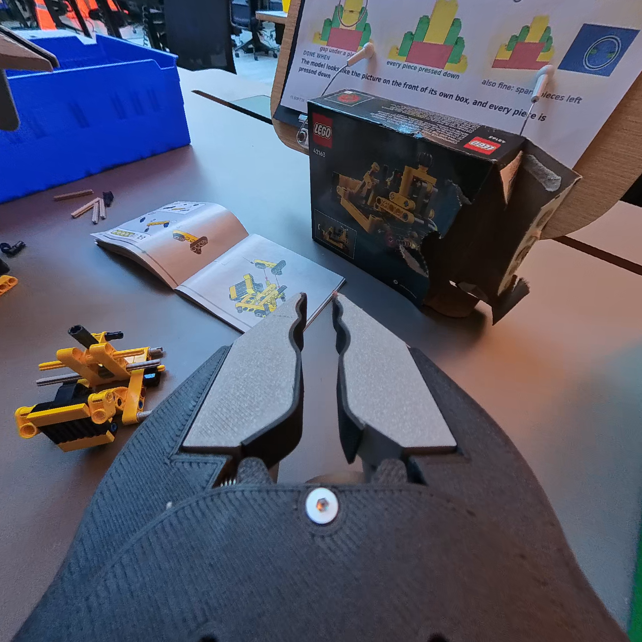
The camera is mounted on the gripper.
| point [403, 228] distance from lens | 203 millimetres |
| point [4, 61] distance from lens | 162 millimetres |
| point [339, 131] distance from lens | 192 millimetres |
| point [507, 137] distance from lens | 155 millimetres |
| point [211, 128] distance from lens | 479 millimetres |
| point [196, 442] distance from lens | 64 millimetres |
